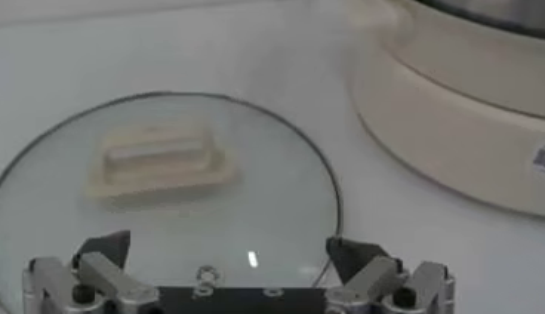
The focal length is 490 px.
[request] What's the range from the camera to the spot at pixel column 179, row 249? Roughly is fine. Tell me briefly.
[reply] It's about 35 centimetres away.
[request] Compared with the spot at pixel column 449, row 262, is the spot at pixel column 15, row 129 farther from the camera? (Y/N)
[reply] Y
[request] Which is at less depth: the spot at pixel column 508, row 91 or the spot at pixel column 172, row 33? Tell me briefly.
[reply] The spot at pixel column 508, row 91 is closer.
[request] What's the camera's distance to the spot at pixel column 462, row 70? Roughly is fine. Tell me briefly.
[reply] 36 centimetres from the camera.
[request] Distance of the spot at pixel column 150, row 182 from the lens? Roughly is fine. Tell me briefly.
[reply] Around 36 centimetres.
